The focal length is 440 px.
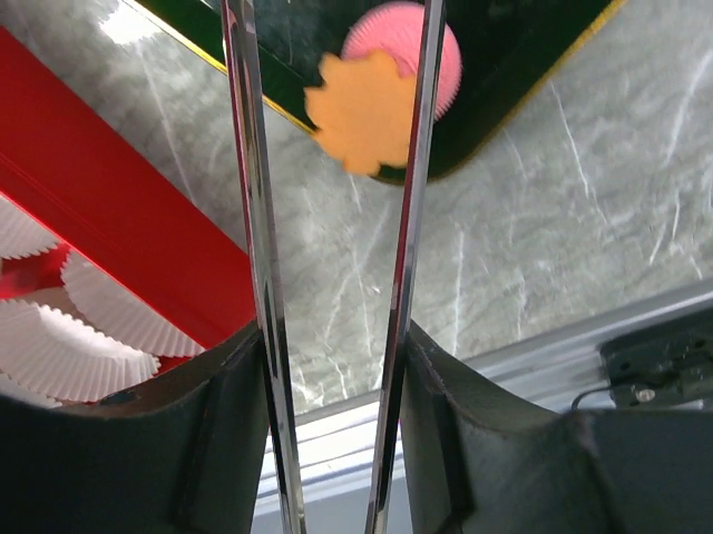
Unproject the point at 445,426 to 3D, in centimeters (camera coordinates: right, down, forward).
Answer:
(1.4, 2.4, 6.8)

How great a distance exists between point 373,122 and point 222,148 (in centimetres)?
7.4

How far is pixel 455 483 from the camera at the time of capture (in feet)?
0.201

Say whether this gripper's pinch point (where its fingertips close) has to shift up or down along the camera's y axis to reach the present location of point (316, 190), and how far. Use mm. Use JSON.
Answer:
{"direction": "up", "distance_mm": 54}

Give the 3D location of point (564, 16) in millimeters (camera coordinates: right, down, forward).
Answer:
(74, -90, 152)

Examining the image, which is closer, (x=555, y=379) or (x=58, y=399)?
(x=58, y=399)

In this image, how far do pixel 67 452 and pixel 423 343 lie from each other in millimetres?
84

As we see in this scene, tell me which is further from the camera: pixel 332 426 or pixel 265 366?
pixel 332 426

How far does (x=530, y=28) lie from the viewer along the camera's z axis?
0.523 ft

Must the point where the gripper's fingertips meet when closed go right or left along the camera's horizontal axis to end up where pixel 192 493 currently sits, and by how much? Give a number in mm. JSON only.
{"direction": "left", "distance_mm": 21}

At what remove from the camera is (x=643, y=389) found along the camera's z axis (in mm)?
265

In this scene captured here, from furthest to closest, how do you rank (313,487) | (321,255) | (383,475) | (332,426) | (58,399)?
(313,487)
(332,426)
(58,399)
(321,255)
(383,475)

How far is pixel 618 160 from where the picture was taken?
19.3 centimetres

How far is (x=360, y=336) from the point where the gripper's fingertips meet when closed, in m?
0.109

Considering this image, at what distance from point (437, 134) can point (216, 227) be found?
112 mm

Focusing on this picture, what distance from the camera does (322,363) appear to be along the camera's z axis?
0.269 m

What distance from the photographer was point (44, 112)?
0.158 m

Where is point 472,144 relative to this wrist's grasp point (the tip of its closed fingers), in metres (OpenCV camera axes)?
(0.051, -0.066, 0.018)

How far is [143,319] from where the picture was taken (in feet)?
0.742

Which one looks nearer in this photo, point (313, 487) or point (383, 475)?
point (383, 475)

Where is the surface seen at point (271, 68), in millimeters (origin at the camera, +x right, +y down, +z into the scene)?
(-31, -76, 163)

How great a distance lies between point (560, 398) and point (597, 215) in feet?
0.451

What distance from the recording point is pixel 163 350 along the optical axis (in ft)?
0.727

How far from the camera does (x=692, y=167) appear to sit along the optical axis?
0.195 metres

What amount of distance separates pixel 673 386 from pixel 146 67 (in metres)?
0.328

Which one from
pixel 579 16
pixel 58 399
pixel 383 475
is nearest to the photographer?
pixel 383 475

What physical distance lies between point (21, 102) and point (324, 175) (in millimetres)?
115
